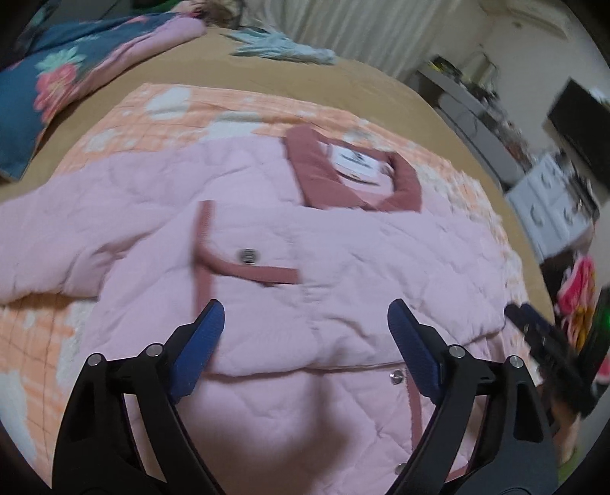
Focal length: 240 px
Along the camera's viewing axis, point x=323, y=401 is 15.0 cm out.
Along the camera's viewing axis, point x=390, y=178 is 36.5 cm out.
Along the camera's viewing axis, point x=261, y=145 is 29.5 cm out.
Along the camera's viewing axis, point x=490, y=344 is 23.6 cm out.
